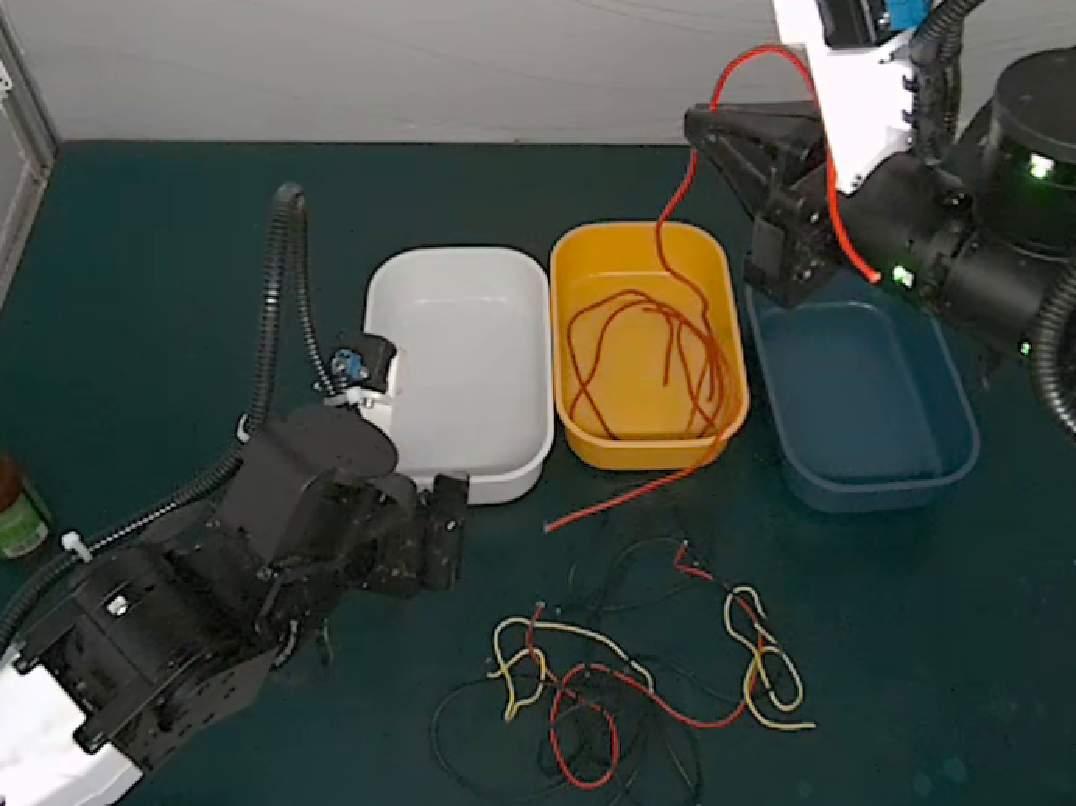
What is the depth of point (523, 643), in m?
0.867
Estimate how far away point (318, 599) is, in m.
0.561
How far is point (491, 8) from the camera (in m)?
1.128
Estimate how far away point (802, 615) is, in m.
0.908
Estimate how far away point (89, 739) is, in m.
0.457
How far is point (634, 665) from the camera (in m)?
0.873
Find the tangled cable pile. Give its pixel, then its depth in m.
(595, 699), 0.850 m
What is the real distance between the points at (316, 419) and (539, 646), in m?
0.402
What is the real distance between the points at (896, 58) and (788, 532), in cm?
60.9
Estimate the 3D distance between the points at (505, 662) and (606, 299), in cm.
35.7
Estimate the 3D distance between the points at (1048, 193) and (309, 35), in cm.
90.3
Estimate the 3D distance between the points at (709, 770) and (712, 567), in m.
0.157
